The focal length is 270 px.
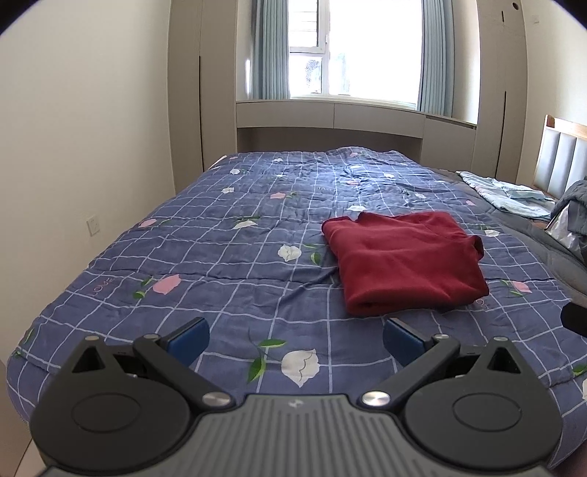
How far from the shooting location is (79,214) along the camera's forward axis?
1.006 meters

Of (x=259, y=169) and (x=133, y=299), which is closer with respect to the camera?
(x=133, y=299)

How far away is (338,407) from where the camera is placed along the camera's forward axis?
0.057 metres

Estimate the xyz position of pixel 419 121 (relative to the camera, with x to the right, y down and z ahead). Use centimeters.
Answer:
(90.9, -97.1, 168.4)

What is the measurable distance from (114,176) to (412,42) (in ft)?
8.643

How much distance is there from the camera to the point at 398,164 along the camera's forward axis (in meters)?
1.174

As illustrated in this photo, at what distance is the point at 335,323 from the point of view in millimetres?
329

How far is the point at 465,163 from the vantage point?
178.3 cm

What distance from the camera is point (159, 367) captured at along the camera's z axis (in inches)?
2.81

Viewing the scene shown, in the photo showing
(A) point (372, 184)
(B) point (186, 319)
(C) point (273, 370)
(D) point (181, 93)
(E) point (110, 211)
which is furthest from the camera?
(D) point (181, 93)

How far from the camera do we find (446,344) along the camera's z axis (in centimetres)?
8.5

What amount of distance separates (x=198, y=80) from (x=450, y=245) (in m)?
2.005

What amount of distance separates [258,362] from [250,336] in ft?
0.132

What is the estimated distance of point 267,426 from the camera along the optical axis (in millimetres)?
51

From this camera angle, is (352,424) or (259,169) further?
(259,169)

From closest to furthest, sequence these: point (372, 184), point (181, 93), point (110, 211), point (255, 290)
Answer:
point (255, 290), point (372, 184), point (110, 211), point (181, 93)

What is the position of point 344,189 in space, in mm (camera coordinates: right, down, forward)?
(153, -206, 846)

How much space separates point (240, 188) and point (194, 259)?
1.400 ft

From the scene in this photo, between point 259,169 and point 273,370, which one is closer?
point 273,370

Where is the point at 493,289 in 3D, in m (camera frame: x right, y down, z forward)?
(0.330, 0.060, 0.364)

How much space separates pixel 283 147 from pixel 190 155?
74.2 cm

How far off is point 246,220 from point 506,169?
91.78 inches

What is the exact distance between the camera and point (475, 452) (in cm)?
3.5
